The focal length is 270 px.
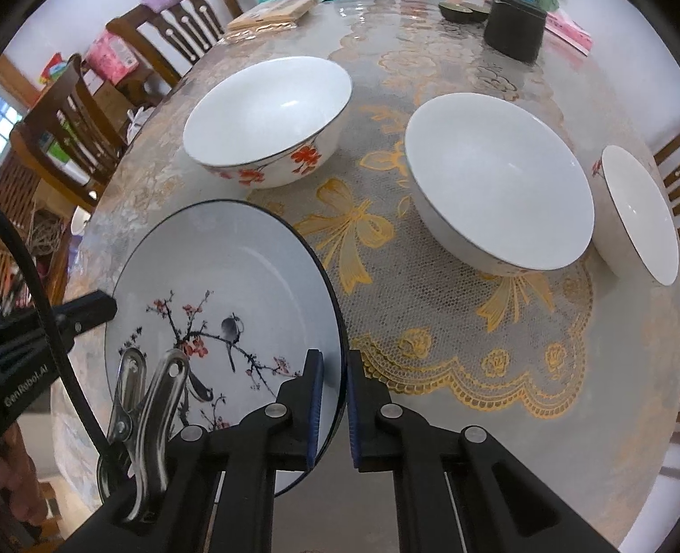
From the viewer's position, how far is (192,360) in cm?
14.9

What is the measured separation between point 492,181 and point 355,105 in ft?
0.493

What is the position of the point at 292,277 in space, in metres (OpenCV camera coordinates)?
(-0.023, 0.000, 0.135)

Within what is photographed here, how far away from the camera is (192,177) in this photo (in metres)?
0.227

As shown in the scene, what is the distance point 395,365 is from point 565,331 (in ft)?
0.451

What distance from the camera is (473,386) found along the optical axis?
0.152 metres

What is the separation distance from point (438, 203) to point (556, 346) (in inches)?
5.70

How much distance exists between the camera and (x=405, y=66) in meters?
0.242

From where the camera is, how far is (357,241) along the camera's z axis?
188 mm

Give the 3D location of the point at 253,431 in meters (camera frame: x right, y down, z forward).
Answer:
(-0.025, 0.044, 0.066)

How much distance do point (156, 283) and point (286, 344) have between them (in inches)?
4.12

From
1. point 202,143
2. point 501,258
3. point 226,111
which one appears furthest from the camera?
point 226,111

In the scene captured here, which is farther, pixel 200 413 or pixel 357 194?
pixel 357 194

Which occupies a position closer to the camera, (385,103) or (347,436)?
(347,436)

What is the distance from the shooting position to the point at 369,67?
0.246 metres

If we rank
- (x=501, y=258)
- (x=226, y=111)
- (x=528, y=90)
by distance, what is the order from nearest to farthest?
(x=501, y=258)
(x=226, y=111)
(x=528, y=90)

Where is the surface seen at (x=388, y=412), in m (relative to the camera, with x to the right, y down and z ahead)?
(0.015, 0.042, 0.076)

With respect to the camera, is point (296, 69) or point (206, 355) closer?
point (206, 355)

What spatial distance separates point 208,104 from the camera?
0.173 metres

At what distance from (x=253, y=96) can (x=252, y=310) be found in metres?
0.184

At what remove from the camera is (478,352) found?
0.157 meters

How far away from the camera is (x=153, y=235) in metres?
0.148

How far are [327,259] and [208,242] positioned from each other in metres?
0.079
